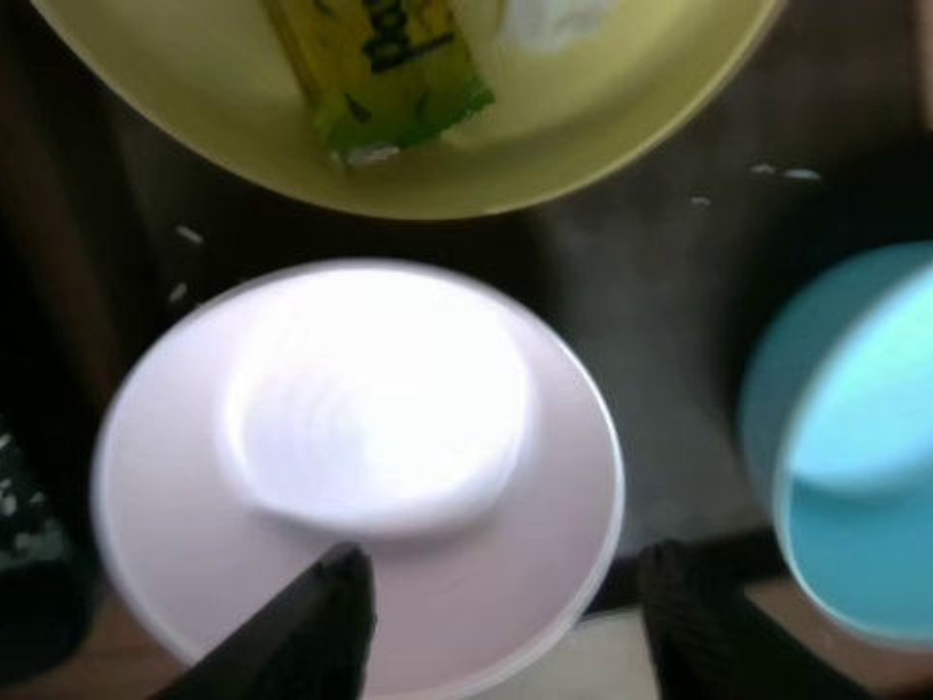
<question>how far do the fingers have to go forward to get to the light blue bowl located at (930, 391)
A: 23.1 centimetres B: 5.3 centimetres C: 11.1 centimetres</question>
<answer>C: 11.1 centimetres</answer>
<question>Determine the left-right offset of the light blue bowl located at (930, 391) from the fingertips.
A: left 14.4 centimetres B: right 14.4 centimetres</question>
<answer>B: right 14.4 centimetres</answer>
